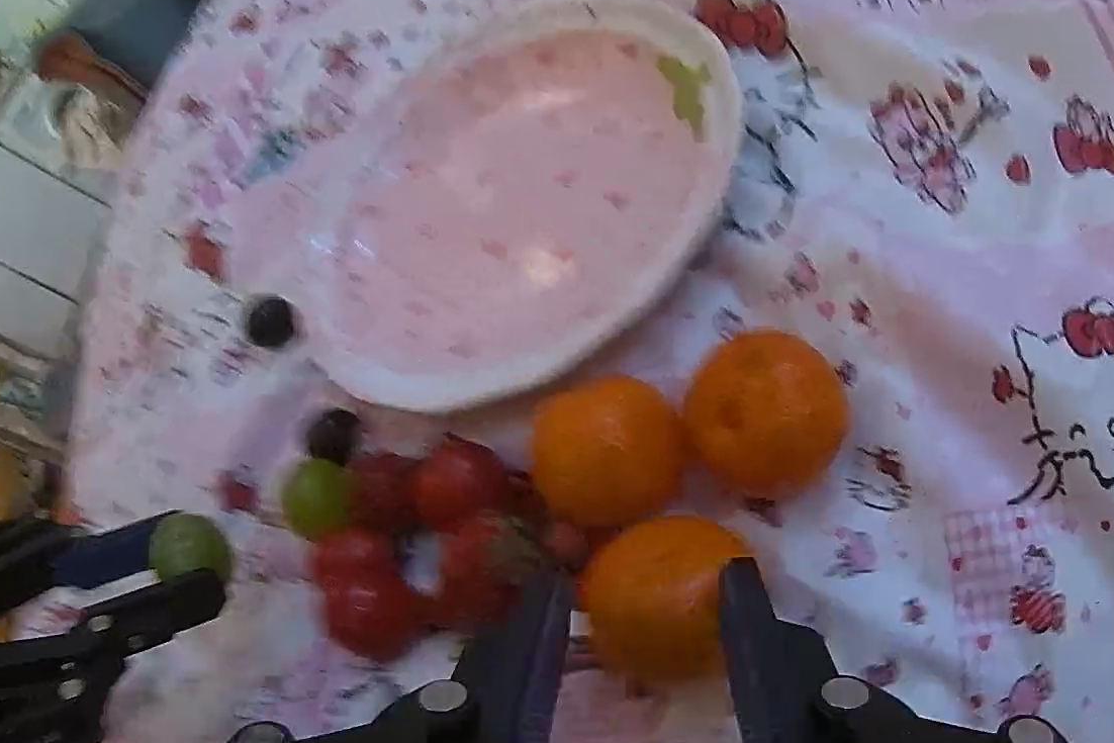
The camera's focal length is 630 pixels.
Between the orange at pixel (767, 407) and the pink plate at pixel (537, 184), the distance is 0.152 m.
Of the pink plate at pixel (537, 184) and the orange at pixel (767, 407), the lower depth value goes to the orange.
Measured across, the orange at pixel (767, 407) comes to 0.041 m.
